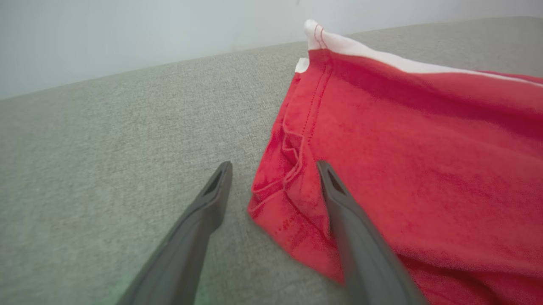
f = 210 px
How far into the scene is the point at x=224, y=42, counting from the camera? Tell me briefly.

About 36.0 cm from the camera.

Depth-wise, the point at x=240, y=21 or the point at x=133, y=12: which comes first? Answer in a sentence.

That would be the point at x=133, y=12.

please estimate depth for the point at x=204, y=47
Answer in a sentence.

That's 35.8 cm.

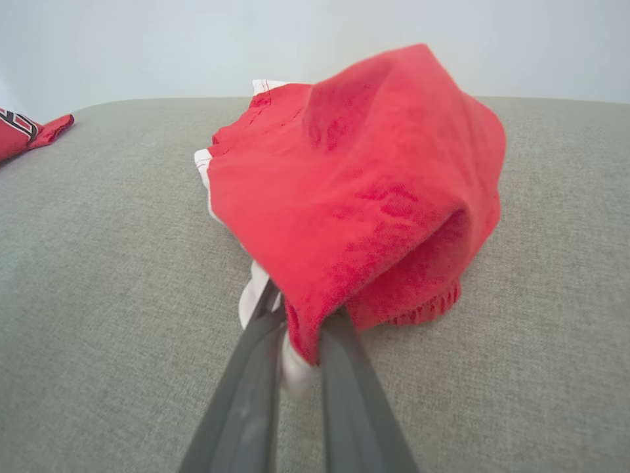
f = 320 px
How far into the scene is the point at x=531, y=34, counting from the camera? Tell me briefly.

About 44.5 cm from the camera.

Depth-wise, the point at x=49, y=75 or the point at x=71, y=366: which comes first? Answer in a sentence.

That would be the point at x=71, y=366.

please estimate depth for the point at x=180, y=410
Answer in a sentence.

That's 13.1 cm.

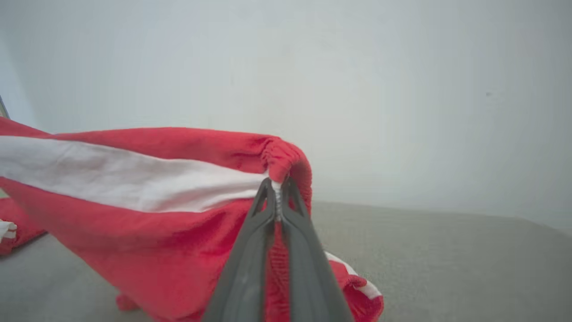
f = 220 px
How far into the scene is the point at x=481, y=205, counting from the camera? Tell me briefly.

About 52.4 cm from the camera.

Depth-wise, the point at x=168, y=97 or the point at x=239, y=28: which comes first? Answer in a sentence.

That would be the point at x=239, y=28.

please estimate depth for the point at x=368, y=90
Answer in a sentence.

That's 50.4 cm.

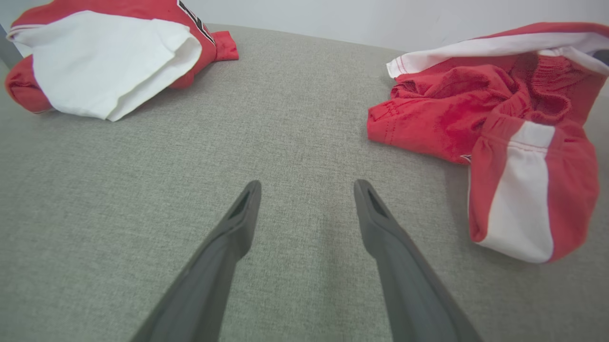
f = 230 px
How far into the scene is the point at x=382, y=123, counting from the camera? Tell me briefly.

About 18.6 cm from the camera.

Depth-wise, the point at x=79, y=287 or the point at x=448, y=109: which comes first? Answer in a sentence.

That would be the point at x=79, y=287.

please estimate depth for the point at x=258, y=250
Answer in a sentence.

That's 14.2 cm.

